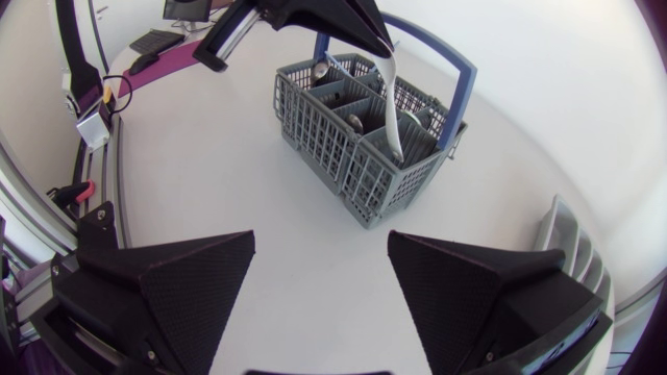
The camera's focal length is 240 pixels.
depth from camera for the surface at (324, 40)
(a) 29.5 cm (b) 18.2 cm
(a)
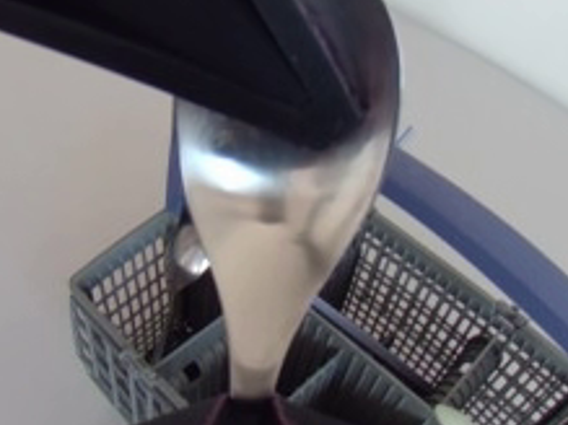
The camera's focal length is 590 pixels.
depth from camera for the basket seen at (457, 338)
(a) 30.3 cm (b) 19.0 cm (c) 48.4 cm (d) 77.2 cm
(a)
